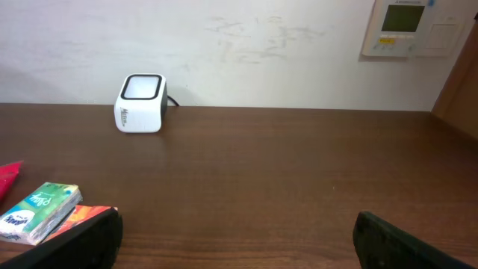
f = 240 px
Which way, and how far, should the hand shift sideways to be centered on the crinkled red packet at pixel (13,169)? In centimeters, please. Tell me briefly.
From here, 32.0 centimetres left.
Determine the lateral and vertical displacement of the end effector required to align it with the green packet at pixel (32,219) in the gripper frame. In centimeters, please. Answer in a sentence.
Move 22.5 centimetres left and 12.4 centimetres down.
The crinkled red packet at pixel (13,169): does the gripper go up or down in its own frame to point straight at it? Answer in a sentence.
Move down.
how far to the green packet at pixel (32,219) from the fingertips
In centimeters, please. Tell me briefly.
My estimate: 28.6 centimetres.
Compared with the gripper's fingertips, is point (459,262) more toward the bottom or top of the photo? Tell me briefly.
Point (459,262) is closer to the bottom edge than the gripper's fingertips.
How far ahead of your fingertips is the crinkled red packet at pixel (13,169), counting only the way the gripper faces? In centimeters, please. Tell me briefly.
Roughly 21.6 centimetres ahead of the tips.
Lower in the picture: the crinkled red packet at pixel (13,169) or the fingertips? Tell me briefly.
In the picture, the fingertips appear lower than the crinkled red packet at pixel (13,169).
